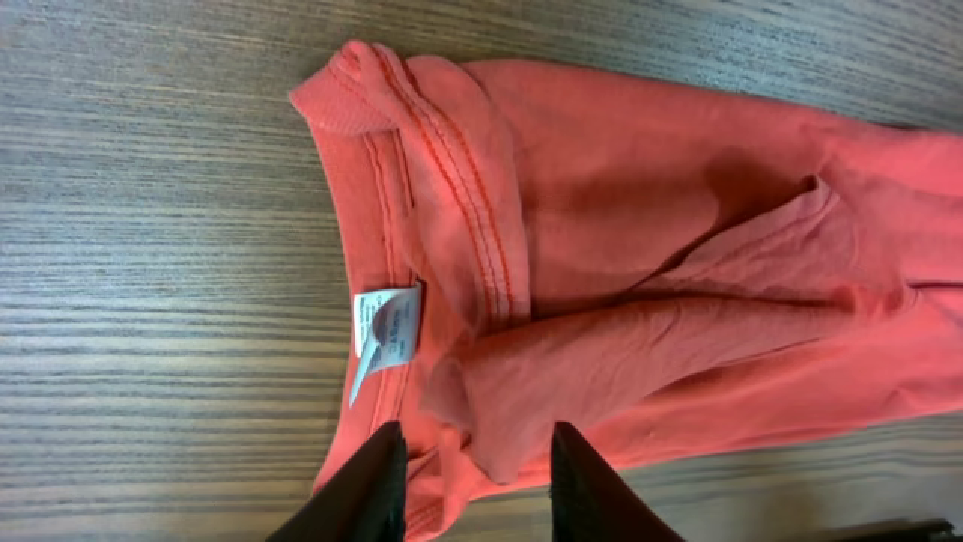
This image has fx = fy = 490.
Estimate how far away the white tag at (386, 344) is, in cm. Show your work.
Real size ≈ 2.2 cm
Edges: (354, 343), (414, 345)
Apparent size = √((414 − 354)² + (345 − 343)²) = 60 px
Depth = focal length × real size / apparent size = 490 × 2.2 / 60 = 18.0 cm
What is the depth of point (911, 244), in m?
0.232
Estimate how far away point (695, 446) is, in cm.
27.5
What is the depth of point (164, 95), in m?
0.131
